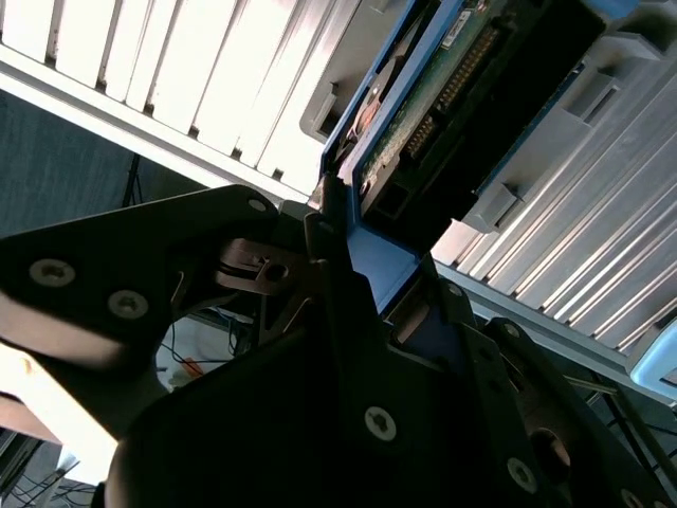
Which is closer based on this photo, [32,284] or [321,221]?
[32,284]

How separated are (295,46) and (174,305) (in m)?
0.287

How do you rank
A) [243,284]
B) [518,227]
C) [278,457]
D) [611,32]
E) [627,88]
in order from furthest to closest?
1. [518,227]
2. [627,88]
3. [611,32]
4. [243,284]
5. [278,457]

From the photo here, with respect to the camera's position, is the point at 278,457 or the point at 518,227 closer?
the point at 278,457

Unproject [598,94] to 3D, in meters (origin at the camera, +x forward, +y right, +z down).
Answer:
(0.312, 0.197, -0.118)

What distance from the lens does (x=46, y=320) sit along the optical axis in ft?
0.207

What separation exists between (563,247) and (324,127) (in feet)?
0.877

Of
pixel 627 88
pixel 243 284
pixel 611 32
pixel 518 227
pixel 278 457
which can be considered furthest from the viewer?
pixel 518 227

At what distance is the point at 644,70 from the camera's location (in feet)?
1.077

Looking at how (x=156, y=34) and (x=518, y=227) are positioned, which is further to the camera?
(x=518, y=227)

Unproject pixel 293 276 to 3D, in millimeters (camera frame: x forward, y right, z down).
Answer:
(112, -12, 7)

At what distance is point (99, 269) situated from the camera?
0.240 ft

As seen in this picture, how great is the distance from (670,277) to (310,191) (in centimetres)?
38.4

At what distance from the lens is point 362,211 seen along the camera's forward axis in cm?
12.9

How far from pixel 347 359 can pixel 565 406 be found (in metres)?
0.060

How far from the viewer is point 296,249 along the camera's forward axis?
111mm

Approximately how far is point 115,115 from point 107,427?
0.356 meters

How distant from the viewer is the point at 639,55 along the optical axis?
295 mm

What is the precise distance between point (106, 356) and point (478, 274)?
40.7cm

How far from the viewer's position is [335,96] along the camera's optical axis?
12.87 inches

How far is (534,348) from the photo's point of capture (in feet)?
0.377

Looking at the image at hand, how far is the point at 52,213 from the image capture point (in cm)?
127.3

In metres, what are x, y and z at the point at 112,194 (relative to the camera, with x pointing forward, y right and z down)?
(1.234, -0.666, -0.171)
